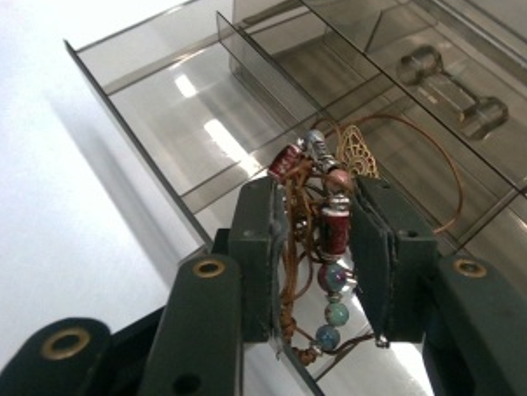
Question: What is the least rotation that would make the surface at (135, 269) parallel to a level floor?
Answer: 0 degrees

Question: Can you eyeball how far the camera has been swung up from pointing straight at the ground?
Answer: 29 degrees

